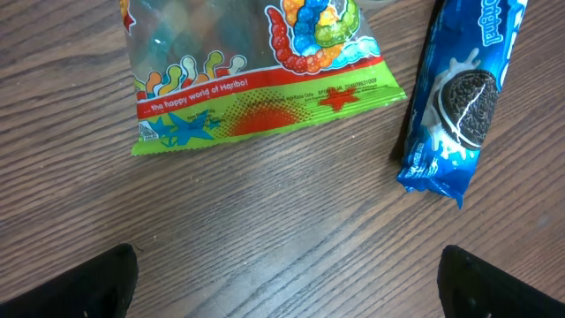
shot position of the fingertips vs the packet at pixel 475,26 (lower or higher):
lower
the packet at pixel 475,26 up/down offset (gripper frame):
up: 6.9 cm
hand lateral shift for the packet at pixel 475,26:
right: 11.7 cm
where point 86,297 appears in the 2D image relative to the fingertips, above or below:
below
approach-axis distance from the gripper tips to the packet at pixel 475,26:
12.0 cm
